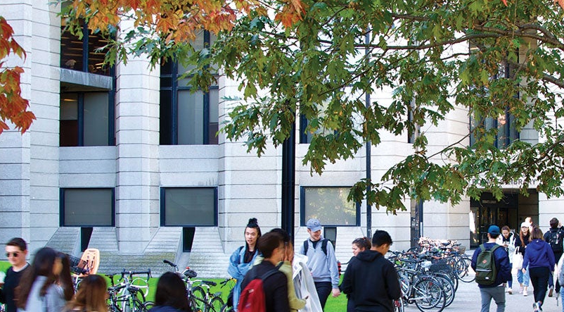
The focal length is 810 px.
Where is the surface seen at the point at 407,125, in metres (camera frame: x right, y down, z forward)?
(1.53, -0.38, 9.77)

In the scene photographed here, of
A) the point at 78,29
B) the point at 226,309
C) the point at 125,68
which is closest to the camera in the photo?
the point at 78,29

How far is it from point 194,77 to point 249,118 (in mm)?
832

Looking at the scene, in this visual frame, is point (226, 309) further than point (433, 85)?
Yes

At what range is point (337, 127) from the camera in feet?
28.7

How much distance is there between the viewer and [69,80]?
31.3m

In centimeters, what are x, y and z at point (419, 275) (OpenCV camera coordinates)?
(277, 241, 1609)

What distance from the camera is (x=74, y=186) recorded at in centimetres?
3208

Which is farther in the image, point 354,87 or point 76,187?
point 76,187

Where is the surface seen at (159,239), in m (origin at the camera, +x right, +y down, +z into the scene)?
(-4.55, 3.12, 30.34)

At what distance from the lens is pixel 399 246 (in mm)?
29213

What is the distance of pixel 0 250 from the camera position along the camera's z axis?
29412mm

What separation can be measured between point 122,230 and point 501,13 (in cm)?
2356

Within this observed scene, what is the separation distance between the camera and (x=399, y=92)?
31.3ft

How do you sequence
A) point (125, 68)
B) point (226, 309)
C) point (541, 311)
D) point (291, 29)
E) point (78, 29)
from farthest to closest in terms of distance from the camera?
point (125, 68) → point (541, 311) → point (226, 309) → point (78, 29) → point (291, 29)

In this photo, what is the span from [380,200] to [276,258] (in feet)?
6.59

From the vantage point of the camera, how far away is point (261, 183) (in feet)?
95.4

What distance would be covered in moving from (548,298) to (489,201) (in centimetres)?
2477

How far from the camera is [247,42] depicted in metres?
8.61

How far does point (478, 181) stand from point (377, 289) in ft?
9.48

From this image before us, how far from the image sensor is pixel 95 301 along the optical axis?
5.51m

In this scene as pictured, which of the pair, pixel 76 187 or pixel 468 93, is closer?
pixel 468 93

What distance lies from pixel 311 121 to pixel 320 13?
186 centimetres
